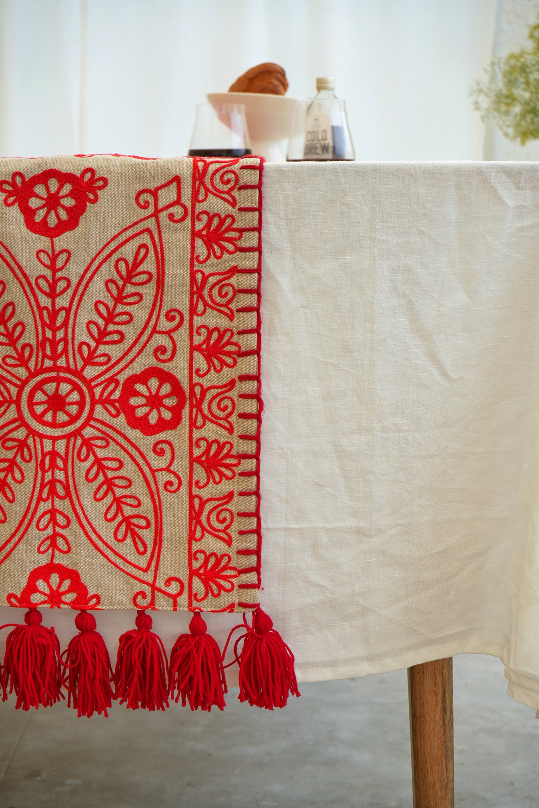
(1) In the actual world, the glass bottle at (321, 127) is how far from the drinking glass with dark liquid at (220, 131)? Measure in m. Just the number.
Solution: 0.125
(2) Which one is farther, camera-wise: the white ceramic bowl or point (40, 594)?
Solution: white ceramic bowl
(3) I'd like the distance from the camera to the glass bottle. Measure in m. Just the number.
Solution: 1.196
